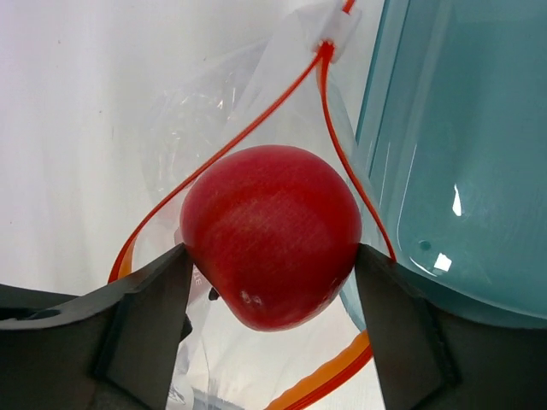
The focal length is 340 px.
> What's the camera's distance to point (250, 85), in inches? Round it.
13
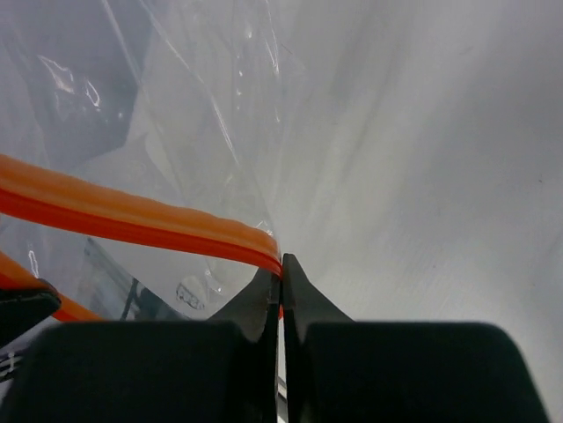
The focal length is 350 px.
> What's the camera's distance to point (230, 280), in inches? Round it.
18
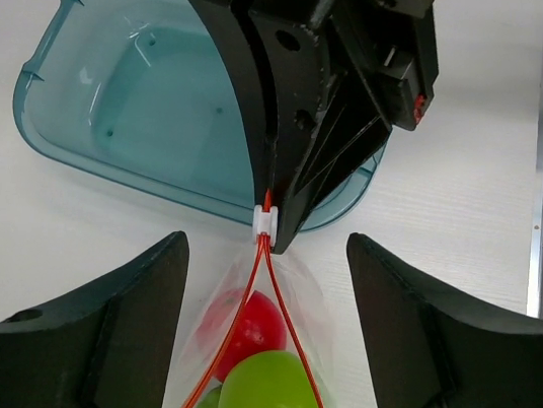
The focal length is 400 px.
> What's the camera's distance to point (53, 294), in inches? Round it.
17
